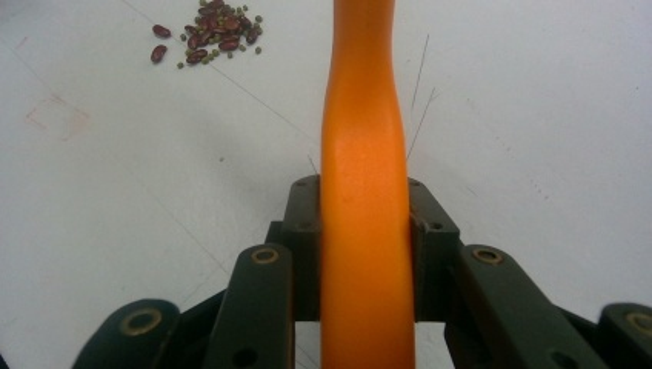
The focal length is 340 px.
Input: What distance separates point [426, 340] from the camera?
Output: about 165 mm
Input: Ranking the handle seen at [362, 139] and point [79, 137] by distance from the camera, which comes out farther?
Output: point [79, 137]
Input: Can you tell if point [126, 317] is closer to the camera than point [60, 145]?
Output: yes
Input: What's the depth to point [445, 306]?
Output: about 78 mm
